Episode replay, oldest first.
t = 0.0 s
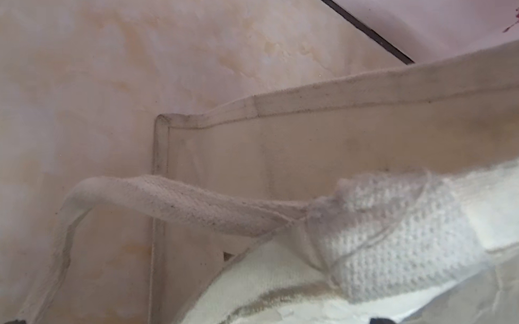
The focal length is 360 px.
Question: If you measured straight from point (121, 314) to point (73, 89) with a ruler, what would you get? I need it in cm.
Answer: 16.9 centimetres

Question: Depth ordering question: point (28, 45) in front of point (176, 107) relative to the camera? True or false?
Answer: true

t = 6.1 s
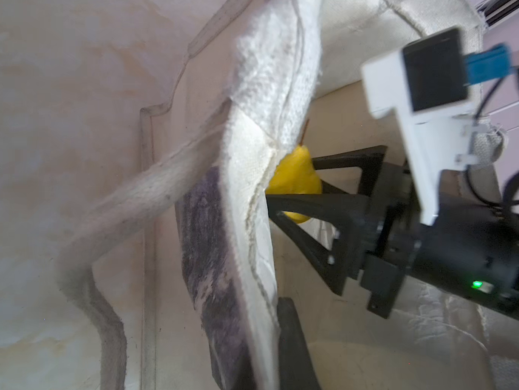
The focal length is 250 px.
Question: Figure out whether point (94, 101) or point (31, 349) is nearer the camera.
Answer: point (31, 349)

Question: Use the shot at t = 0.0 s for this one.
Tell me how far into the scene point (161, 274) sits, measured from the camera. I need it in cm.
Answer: 28.6 centimetres

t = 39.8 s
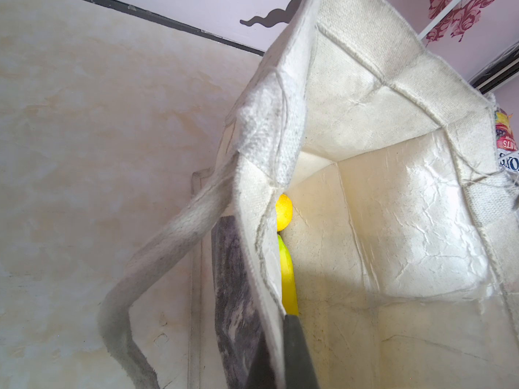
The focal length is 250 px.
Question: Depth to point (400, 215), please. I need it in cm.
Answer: 25.6 centimetres

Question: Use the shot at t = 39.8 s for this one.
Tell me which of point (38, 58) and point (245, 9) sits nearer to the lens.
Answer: point (38, 58)

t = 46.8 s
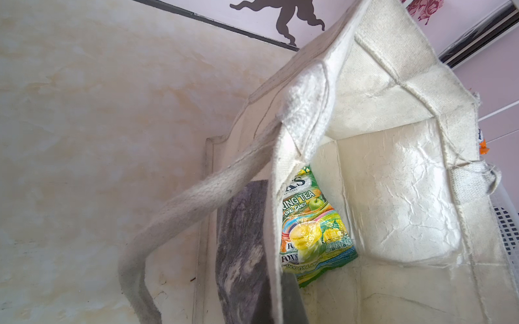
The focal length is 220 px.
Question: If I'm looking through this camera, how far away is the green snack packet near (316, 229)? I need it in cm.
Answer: 30.3 centimetres

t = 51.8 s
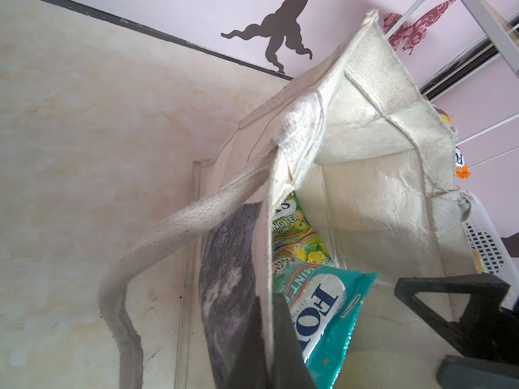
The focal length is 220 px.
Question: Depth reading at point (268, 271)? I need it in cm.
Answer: 7.5 centimetres

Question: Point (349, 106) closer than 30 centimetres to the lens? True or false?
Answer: true

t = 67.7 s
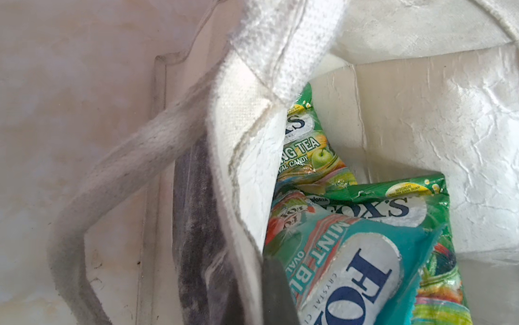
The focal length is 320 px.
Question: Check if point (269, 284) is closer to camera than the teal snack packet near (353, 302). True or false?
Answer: true

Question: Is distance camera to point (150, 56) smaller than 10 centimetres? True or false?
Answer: false

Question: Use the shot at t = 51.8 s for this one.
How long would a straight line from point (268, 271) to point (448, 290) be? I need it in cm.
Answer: 19.1 centimetres

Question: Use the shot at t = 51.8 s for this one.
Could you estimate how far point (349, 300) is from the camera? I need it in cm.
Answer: 17.4 centimetres

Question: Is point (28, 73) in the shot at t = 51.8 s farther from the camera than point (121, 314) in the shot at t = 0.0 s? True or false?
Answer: true

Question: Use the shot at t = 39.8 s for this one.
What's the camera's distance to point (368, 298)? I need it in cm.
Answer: 29.8 centimetres

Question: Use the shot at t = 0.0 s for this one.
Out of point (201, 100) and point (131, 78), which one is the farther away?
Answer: point (201, 100)

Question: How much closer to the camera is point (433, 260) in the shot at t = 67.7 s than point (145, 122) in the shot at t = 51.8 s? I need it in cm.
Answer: 12.6 centimetres

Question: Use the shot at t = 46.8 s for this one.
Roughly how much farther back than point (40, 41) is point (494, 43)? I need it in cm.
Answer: 27.9 centimetres

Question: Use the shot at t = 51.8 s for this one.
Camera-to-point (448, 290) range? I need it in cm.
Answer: 17.8 centimetres

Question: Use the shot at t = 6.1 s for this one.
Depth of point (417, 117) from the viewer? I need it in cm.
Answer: 12.7 centimetres

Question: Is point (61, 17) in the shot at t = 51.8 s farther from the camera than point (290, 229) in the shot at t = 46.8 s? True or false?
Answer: true

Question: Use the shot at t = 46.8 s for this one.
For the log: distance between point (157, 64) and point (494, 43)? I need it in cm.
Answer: 94.0 centimetres

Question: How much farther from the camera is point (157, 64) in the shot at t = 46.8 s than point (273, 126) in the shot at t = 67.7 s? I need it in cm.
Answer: 31.5 centimetres

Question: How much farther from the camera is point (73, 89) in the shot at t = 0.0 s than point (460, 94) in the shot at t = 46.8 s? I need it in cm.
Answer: 8.5 centimetres

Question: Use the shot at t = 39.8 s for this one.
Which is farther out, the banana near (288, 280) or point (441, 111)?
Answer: the banana near (288, 280)

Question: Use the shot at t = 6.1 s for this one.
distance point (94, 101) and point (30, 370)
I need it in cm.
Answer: 24.7 centimetres

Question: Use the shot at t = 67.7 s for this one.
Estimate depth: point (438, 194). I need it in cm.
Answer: 25.1 centimetres

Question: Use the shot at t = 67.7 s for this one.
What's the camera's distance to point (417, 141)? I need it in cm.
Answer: 26.3 centimetres

